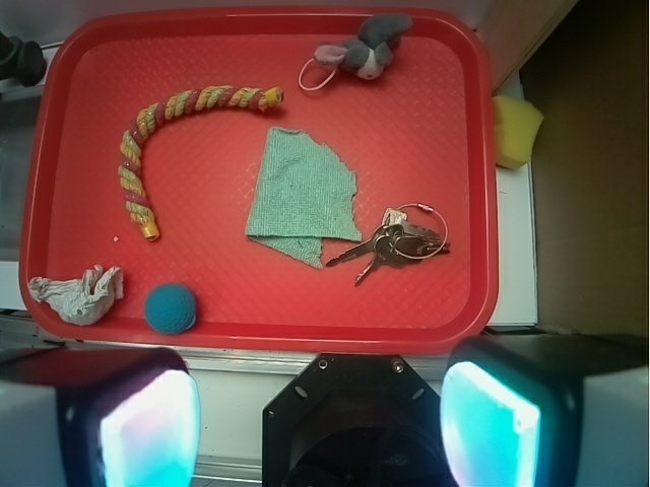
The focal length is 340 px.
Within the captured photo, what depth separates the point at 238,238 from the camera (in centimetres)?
28.8

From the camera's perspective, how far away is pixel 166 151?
0.976 ft

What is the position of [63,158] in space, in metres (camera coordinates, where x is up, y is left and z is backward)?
(0.085, 0.232, -0.301)

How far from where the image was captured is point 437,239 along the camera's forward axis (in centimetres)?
28.2

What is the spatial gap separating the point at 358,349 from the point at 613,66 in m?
0.263

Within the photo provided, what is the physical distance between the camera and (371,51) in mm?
277

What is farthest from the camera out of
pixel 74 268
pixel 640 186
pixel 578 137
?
pixel 74 268

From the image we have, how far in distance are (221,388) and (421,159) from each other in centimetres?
26.2

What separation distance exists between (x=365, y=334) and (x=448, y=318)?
7.2 centimetres

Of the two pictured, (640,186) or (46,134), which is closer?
(640,186)

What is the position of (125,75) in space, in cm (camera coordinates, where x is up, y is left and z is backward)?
(16.6, 17.6, -30.7)

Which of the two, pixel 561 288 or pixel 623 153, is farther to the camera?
pixel 561 288

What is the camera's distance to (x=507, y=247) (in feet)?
0.926

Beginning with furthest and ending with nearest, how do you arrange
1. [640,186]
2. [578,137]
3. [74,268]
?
[74,268] → [578,137] → [640,186]

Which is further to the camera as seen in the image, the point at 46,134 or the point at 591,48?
the point at 46,134

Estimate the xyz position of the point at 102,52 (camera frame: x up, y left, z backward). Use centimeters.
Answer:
(19.5, 20.5, -31.1)

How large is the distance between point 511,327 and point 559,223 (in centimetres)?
9.3

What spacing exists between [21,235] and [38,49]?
0.195 metres

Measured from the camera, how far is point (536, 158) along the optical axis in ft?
0.916

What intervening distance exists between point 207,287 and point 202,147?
0.409 ft

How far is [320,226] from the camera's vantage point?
0.931ft

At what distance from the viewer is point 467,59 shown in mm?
293

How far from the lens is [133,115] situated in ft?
0.994
